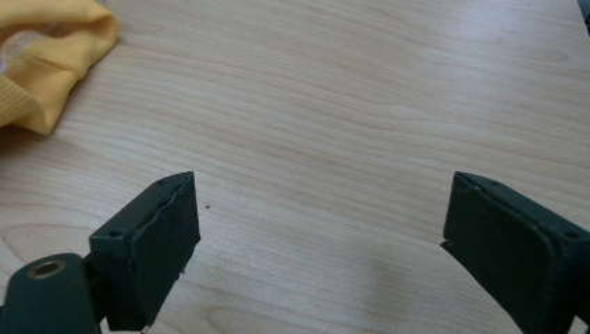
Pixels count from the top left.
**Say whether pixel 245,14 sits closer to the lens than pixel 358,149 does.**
No.

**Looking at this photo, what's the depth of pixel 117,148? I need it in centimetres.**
Around 14.2 cm.

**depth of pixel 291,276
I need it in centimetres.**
Depth: 11.6 cm.

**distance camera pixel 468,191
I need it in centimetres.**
Maybe 8.1 cm.

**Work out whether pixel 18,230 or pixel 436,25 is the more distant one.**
Pixel 436,25 is deeper.

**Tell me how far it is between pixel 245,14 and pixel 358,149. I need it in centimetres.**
About 13.0 cm, straight-line.

